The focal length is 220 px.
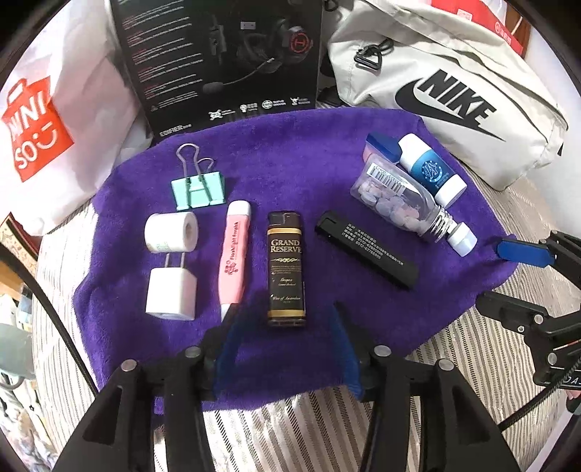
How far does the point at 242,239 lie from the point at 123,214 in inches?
4.38

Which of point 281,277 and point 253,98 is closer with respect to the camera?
point 281,277

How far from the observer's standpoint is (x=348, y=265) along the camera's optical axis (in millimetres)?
150

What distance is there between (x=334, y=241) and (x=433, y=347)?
10.9 cm

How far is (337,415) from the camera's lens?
0.110 m

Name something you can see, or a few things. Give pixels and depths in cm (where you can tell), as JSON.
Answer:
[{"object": "headset box", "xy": [225, 62]}, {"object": "towel", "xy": [291, 138], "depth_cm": 19.4}, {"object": "pill bottle", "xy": [399, 203], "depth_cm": 14.5}, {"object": "bed", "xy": [472, 345]}, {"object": "tube", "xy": [432, 171], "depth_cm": 15.7}, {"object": "binder clip", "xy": [198, 189], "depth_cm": 16.1}]

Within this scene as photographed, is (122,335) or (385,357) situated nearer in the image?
(385,357)

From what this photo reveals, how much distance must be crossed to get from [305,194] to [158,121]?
19.3 centimetres

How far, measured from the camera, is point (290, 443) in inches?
4.00

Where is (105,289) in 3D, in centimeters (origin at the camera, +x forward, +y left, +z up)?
(11.3, 12.4, -2.5)

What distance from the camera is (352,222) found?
0.164 m

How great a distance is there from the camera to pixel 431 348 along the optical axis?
0.409ft

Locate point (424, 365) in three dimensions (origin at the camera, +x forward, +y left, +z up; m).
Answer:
(0.066, -0.053, -0.044)

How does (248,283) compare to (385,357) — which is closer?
(385,357)

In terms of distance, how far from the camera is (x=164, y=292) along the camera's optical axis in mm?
115

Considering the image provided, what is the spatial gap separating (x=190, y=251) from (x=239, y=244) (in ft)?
0.123

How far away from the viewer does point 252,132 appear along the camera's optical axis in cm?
18.2

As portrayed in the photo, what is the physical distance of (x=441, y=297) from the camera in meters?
0.136
